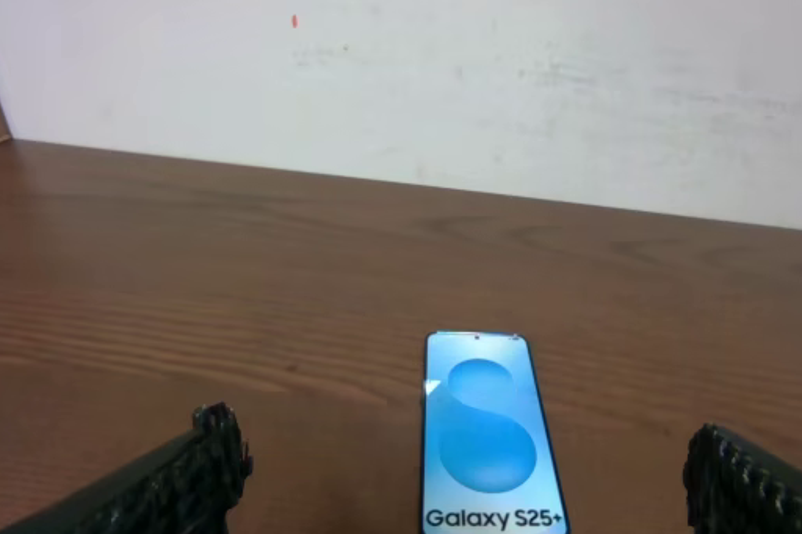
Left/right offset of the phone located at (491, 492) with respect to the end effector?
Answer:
13 mm to the right
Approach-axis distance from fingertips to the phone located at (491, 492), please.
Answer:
approximately 117 mm
